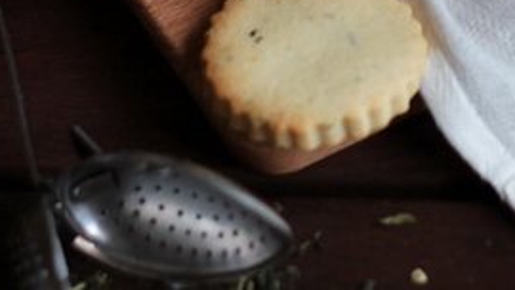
The range from the camera to the shortbread cookie at (311, 60) is 71.6cm.
Point (113, 62) sits 74.3cm from the camera.
Measured from the camera, point (60, 33) is 74.9cm away.
From the look of it, point (512, 100) is 72.1cm from the camera.
The distance between the lens and point (355, 48) is 71.8cm.
